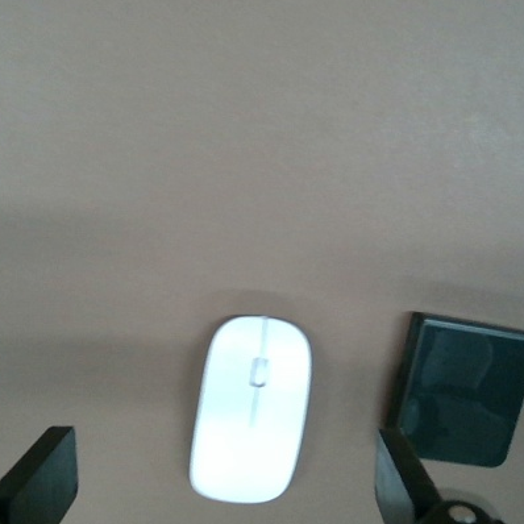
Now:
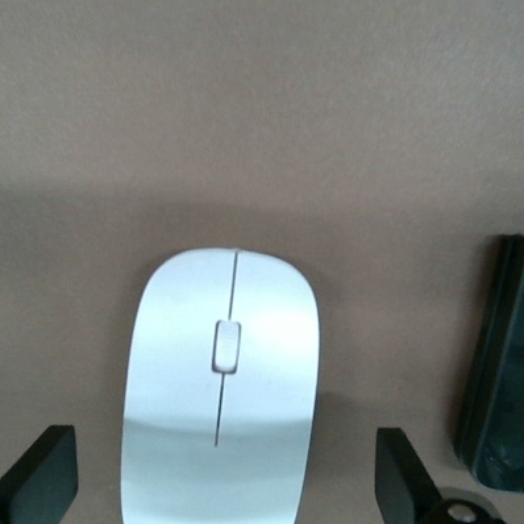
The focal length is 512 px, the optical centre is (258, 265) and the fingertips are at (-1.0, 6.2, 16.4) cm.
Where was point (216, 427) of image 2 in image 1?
[251, 416]
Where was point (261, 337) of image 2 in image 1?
[278, 366]
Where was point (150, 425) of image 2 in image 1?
[214, 415]
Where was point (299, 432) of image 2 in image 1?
[298, 421]
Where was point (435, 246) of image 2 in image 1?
[374, 316]
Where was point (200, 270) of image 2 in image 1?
[245, 329]
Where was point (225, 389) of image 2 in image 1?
[258, 395]
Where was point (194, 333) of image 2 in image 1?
[241, 364]
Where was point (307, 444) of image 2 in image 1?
[302, 427]
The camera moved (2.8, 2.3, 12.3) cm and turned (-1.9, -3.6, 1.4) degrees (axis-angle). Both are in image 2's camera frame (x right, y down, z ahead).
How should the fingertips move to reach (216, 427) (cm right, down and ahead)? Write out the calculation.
In image 1: (251, 416)
Lens distortion: small
Without the rotation = (251, 416) rotated by (1.9, 3.6, -1.4) degrees = (287, 398)
Parallax in x = 287 - 216 = 71 px
Pixels from centre = 287 - 258 = 29 px
Depth = (focal length * move right - pixels from centre * move ahead) / parallax = (512 * 2.8 - 29 * 12.3) / 71 = (1433.6 - 356.7) / 71 = 1076.9 / 71 = 15.2 cm
Right of the camera = (x - centre x) * depth / focal length = (216 - 258) * 15.2 / 512 = -1.2 cm
Down from the camera = (y - centre y) * depth / focal length = (427 - 265) * 15.2 / 512 = 4.8 cm
From the fingertips = (right, down, depth) - fingertips = (-1.2, 4.8, 15.2) - (-1.0, 6.2, 16.4) = (-0.2, -1.4, -1.2) cm
Between the fingers? maybe
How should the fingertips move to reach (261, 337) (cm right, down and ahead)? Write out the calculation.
In image 1: (278, 366)
Lens distortion: small
Without the rotation = (278, 366) rotated by (1.9, 3.6, -1.4) degrees = (312, 348)
Parallax in x = 312 - 261 = 51 px
Pixels from centre = 312 - 258 = 54 px
Depth = (focal length * move right - pixels from centre * move ahead) / parallax = (512 * 2.8 - 54 * 12.3) / 51 = (1433.6 - 664.2) / 51 = 769.4 / 51 = 15.1 cm
Right of the camera = (x - centre x) * depth / focal length = (261 - 258) * 15.1 / 512 = 0.1 cm
Down from the camera = (y - centre y) * depth / focal length = (337 - 265) * 15.1 / 512 = 2.1 cm
From the fingertips = (right, down, depth) - fingertips = (0.1, 2.1, 15.1) - (-1.0, 6.2, 16.4) = (1.1, -4.1, -1.3) cm
Between the fingers? no
